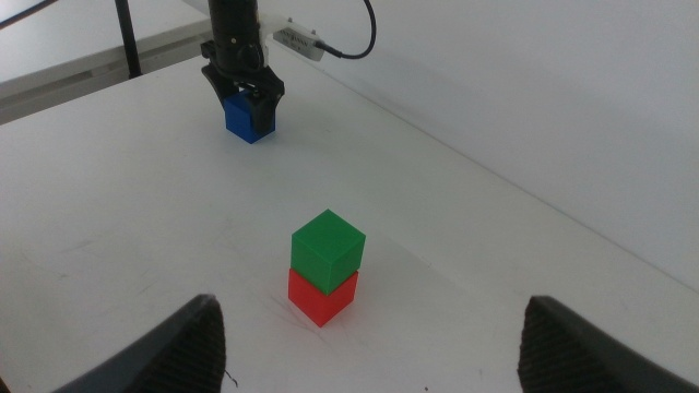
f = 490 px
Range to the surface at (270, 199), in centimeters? 63.5
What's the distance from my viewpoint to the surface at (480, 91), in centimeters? 67.6
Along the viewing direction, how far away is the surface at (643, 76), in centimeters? 53.8
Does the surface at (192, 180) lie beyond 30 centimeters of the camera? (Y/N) Y
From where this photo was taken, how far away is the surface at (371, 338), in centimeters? 51.5
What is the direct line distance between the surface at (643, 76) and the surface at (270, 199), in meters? 0.452
